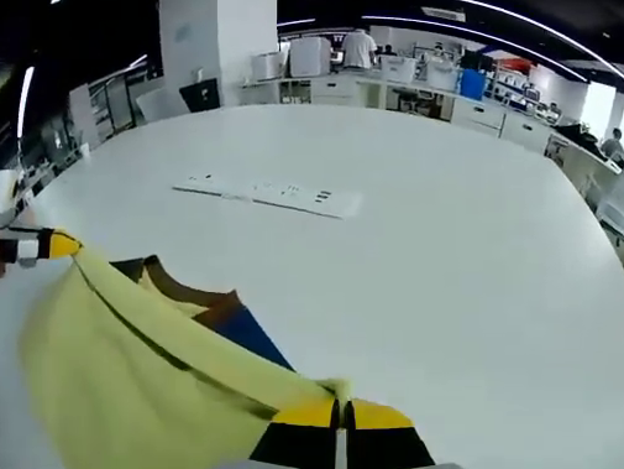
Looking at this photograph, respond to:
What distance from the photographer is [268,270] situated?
217 millimetres

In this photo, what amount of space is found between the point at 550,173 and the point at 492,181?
29.2cm

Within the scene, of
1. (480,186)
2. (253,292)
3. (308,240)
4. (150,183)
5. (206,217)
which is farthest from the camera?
(150,183)

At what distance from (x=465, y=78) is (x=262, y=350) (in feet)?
7.370

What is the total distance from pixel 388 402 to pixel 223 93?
276.7cm

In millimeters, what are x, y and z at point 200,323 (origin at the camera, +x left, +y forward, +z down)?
(84, 173, 63)

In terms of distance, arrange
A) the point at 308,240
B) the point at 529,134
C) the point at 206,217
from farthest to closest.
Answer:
the point at 529,134, the point at 206,217, the point at 308,240

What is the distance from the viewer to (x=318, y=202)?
0.298 m

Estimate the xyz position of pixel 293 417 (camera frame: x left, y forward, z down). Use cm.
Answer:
(0.9, 8.1, 6.8)

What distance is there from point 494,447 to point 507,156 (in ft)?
1.975

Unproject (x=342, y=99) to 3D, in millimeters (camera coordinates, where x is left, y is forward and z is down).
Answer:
(-224, 1947, -1130)

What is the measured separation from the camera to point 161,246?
25.9 centimetres

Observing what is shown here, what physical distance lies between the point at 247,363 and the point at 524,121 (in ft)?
7.300

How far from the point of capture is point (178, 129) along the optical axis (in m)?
0.783

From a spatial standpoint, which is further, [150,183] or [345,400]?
[150,183]

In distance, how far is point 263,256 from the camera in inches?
9.13

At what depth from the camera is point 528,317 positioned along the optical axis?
0.155 meters

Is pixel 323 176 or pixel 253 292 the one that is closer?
pixel 253 292

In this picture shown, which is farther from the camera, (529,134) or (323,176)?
(529,134)

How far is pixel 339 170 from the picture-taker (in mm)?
367

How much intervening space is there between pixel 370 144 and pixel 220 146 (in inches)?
12.06

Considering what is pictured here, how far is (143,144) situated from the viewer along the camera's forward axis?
730mm

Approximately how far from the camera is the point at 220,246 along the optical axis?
249 millimetres
